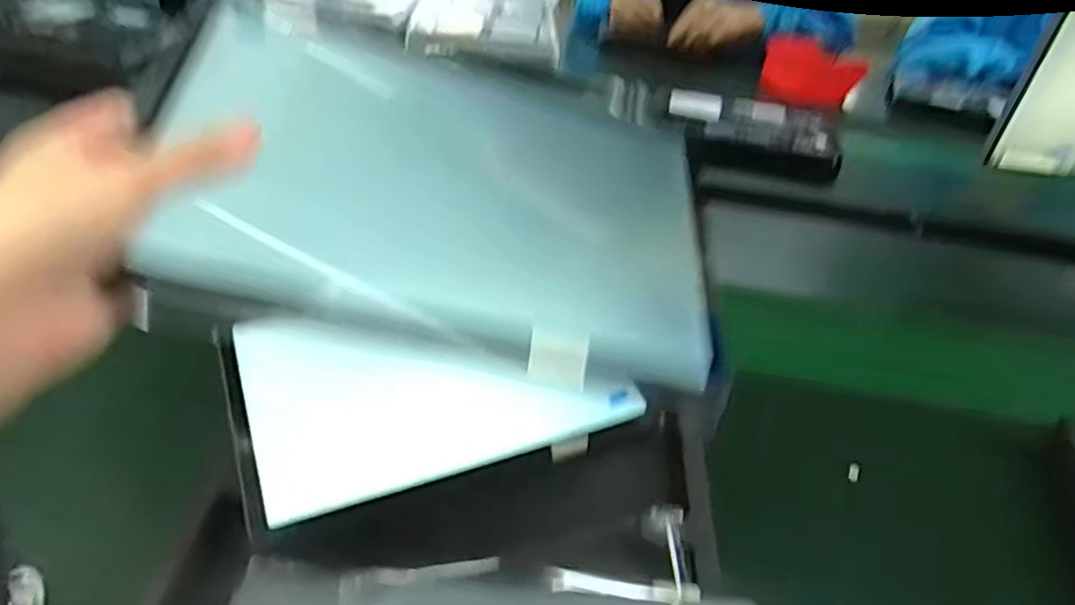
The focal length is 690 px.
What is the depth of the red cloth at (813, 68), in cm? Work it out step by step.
Edge pixels: (764, 48), (868, 70)
Actual size ≈ 19.0 cm
Size in pixels = sqrt((868 - 764)^2 + (70 - 48)^2) = 106 px
Depth = focal length * actual size / size in pixels = 690 * 19.0 / 106 = 123.7 cm
